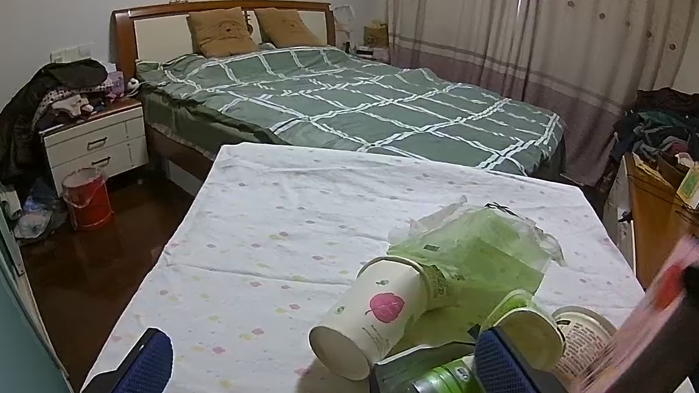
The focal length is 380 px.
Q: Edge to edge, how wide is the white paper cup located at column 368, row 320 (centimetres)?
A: I'd say 5.4 cm.
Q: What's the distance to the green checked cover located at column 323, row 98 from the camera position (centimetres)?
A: It's about 165.2 cm away.
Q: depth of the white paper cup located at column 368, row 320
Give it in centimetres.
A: Around 25.4 cm.
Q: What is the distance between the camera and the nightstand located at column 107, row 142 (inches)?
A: About 67.3 in.
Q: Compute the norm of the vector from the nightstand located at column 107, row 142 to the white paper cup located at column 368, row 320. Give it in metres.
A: 1.924 m or so.
